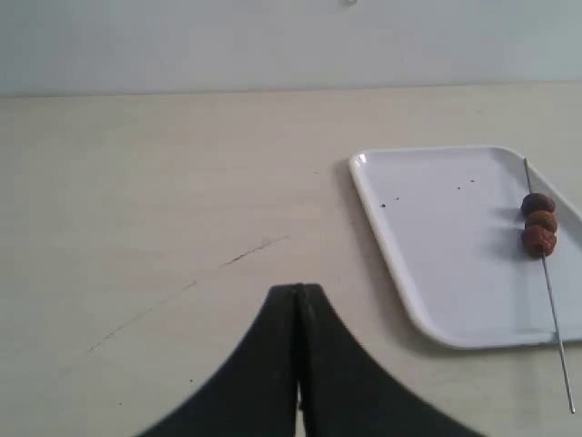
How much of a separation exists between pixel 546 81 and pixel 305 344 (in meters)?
0.77

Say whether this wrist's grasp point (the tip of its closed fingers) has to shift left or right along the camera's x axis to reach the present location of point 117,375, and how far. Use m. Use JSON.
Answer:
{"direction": "left", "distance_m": 0.110}

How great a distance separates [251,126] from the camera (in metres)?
0.57

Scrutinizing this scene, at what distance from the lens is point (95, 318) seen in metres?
0.32

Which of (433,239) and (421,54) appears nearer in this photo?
(433,239)

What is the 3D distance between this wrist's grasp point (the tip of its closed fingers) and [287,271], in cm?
24.3

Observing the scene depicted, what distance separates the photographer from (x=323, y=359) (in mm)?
80

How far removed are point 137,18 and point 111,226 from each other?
1.067ft

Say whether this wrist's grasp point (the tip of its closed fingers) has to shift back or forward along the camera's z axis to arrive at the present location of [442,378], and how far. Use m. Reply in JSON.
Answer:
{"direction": "forward", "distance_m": 0.168}

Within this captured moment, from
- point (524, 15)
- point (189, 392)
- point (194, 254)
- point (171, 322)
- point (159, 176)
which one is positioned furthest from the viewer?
point (524, 15)

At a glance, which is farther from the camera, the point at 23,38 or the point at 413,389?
the point at 23,38

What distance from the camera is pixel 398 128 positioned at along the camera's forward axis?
1.880ft

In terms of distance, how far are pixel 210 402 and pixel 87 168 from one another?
0.47 metres

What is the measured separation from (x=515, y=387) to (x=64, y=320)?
30.5 cm

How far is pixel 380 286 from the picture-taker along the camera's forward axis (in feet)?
1.15

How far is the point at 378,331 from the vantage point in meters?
0.32

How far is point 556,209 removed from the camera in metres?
0.43

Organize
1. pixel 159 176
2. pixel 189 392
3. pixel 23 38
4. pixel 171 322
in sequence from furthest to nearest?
1. pixel 23 38
2. pixel 159 176
3. pixel 171 322
4. pixel 189 392

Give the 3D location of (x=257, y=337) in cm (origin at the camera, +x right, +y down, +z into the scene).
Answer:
(-0.6, 2.7, 8.8)

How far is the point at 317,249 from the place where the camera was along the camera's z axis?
1.255ft

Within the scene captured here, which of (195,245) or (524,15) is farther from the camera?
(524,15)

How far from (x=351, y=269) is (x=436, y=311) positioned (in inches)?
2.82

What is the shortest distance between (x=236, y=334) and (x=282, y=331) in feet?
0.77

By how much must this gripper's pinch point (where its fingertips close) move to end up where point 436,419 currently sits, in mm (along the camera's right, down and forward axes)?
(18, -2, -58)

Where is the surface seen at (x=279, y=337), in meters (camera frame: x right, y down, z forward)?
(-0.002, 0.027, 0.088)

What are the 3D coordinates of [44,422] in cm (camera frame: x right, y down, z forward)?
(-14.2, 13.0, 26.1)

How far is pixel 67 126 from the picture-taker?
567 mm
